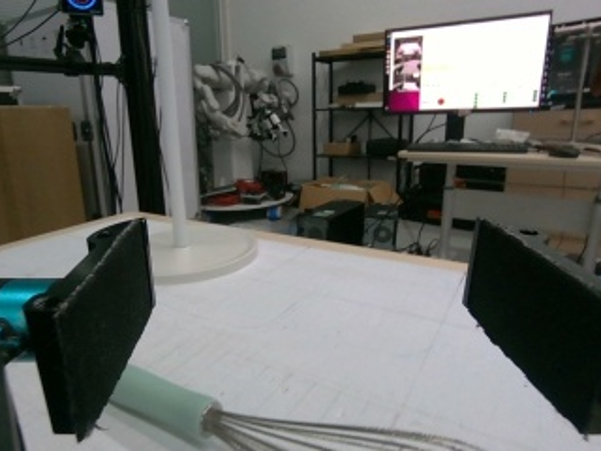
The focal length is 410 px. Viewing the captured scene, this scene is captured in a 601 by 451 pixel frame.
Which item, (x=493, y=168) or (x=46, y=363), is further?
(x=493, y=168)

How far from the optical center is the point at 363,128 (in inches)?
138.81

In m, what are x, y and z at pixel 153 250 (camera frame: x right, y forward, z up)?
(-0.198, 0.532, -0.034)

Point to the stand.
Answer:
(207,252)

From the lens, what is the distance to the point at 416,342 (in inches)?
13.49

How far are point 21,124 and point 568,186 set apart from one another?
2.676 meters

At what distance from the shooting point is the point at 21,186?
1.798 metres

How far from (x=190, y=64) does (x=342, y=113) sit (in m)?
1.406

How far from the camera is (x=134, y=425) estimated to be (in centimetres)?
24.5

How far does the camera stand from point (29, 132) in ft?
5.919

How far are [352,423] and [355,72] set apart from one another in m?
3.511

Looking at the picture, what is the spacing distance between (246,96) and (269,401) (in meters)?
3.384

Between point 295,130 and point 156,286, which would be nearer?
point 156,286

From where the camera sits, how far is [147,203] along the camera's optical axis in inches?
64.29

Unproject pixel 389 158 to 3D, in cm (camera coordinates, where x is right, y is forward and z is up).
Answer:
(68.5, 324.1, 51.9)

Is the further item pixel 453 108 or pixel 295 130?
pixel 295 130

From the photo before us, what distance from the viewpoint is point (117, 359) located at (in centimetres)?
7.7

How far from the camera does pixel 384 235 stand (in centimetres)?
193.1

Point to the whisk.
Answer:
(158, 399)
